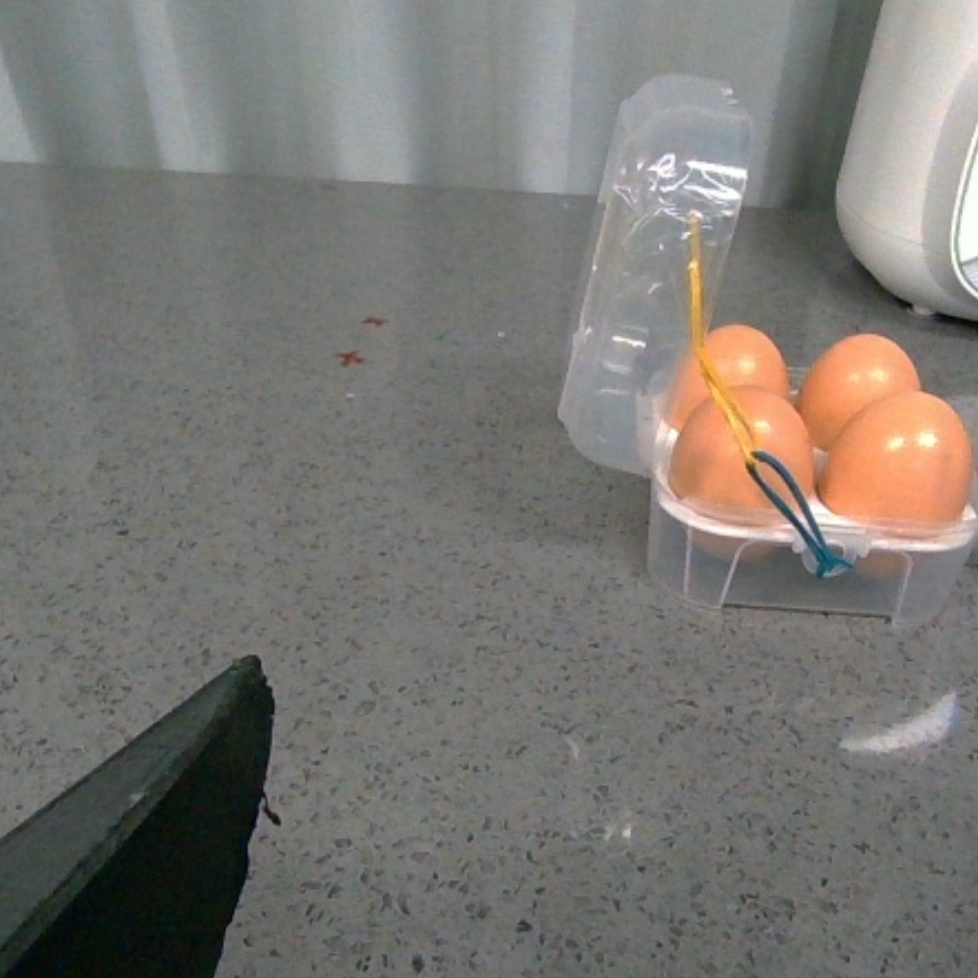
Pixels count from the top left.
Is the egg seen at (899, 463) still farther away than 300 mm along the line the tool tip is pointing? no
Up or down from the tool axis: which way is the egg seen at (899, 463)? down
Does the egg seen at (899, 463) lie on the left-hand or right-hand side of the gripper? right
